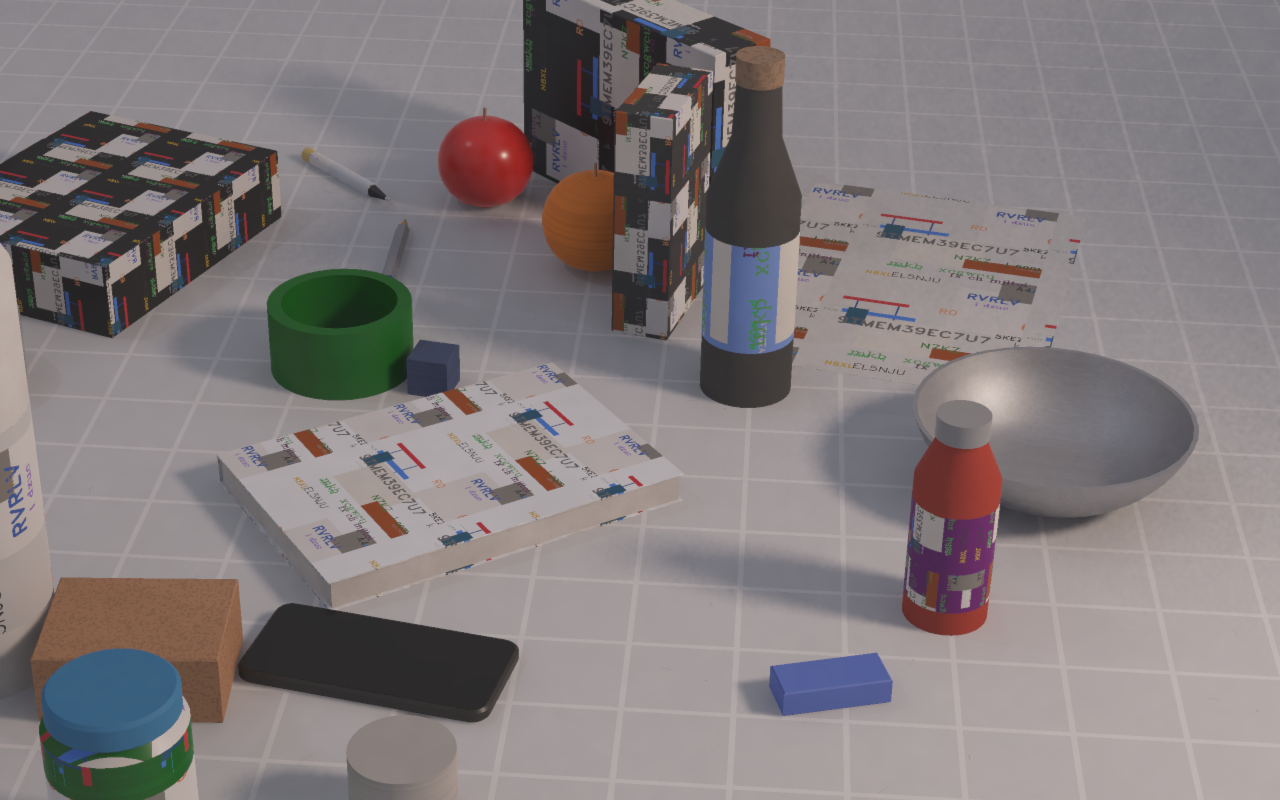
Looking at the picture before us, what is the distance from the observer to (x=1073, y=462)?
1445 mm

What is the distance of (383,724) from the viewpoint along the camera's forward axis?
114.2 cm

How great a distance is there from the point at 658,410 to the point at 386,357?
7.05 inches

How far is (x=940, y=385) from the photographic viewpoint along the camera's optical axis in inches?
57.27

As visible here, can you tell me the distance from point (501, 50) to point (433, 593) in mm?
837

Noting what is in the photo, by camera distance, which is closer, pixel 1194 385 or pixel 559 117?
pixel 1194 385

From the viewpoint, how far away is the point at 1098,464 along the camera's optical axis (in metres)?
1.443

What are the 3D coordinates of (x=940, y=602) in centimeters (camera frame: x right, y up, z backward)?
(16.5, -11.1, -127.9)

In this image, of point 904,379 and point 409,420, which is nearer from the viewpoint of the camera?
point 409,420

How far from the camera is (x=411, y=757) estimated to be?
1121 millimetres

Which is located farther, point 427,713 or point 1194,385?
point 1194,385

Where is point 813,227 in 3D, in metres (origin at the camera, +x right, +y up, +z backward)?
(0.130, 0.129, -1.741)

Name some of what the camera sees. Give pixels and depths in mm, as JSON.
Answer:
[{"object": "box", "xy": [126, 216], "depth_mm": 1609}, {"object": "bottle", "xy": [751, 246], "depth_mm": 1447}]

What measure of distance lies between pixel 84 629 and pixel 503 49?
37.50 inches

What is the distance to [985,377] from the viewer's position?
1.476m

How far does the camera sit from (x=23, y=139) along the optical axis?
6.088 ft

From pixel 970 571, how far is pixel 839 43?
0.902 meters

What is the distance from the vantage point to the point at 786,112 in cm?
193.3
